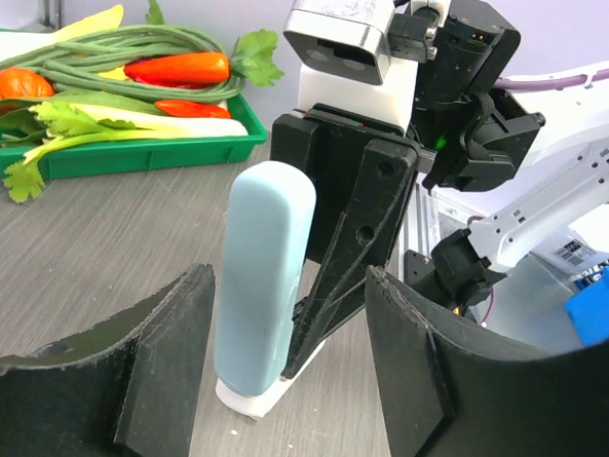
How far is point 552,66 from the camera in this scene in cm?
63.7

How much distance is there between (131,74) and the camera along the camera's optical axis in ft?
1.892

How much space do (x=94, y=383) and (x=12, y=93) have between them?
0.548 metres

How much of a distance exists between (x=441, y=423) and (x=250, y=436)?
1.255 feet

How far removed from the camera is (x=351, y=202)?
0.194m

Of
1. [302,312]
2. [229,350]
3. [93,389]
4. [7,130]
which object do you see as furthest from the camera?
[7,130]

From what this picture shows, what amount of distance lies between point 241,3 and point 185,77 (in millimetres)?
167

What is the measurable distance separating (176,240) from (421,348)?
1.545ft

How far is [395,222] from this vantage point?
210mm

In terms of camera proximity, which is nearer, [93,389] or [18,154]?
[93,389]

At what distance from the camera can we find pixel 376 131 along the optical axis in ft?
0.629

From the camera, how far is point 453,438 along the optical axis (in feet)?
0.240

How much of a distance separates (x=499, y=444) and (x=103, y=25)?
0.665 m

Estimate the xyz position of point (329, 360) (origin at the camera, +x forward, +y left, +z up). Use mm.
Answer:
(502, -30, -164)

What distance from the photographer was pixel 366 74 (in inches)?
7.11

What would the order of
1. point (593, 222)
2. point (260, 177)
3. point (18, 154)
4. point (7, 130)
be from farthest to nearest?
point (593, 222)
point (7, 130)
point (18, 154)
point (260, 177)

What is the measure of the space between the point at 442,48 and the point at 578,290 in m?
0.831

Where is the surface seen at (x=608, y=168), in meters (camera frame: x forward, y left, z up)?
(0.423, -0.319, 0.062)

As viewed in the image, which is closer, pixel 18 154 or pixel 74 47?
pixel 18 154

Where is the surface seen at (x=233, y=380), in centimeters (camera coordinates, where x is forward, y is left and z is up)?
(17.8, 3.1, -6.7)

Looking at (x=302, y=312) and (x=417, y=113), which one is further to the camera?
(x=417, y=113)

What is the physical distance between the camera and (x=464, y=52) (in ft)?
0.728

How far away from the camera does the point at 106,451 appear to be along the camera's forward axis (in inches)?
2.79
